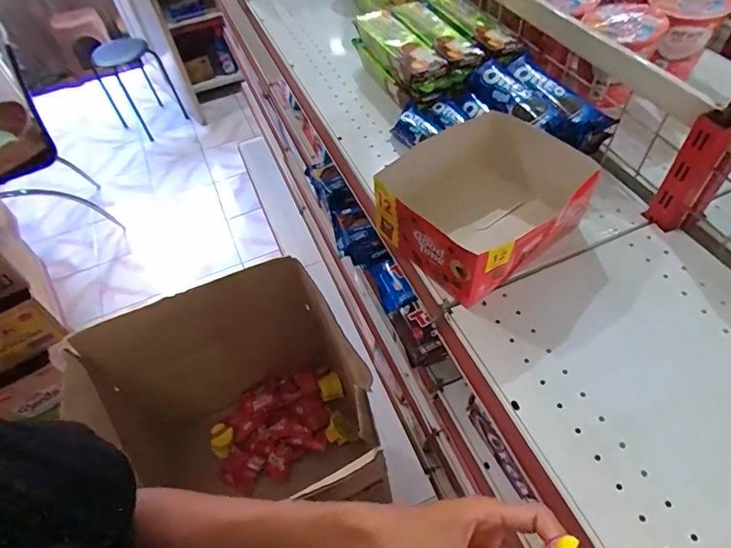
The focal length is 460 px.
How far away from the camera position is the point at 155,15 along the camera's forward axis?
2328 mm

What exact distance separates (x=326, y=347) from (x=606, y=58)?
0.760 metres

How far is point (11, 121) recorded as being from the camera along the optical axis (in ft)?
5.522

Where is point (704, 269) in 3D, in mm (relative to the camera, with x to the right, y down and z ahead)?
(362, -4, 494)

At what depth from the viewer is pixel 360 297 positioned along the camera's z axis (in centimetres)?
110.9

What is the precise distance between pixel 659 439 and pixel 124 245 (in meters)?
2.245

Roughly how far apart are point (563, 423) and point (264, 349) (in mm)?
727

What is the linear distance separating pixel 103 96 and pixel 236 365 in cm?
210.9

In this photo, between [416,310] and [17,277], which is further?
[17,277]

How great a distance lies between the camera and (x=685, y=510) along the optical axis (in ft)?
1.176

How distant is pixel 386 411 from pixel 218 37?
2.123 m

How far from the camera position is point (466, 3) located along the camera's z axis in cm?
77.1

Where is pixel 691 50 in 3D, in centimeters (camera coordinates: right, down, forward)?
(45.4, -31.1, 64.3)

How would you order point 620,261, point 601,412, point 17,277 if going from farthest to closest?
point 17,277, point 620,261, point 601,412

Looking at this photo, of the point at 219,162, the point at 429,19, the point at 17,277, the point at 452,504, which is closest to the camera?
the point at 452,504

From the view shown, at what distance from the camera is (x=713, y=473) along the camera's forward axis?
1.224ft

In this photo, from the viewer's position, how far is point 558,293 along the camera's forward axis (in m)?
0.491

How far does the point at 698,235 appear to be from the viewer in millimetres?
552

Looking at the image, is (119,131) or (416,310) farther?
(119,131)

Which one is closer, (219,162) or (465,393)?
(465,393)

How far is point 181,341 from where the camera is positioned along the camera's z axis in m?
0.910

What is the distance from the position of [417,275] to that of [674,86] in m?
0.449

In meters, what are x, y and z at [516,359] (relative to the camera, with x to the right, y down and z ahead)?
(0.147, 0.084, 0.449)
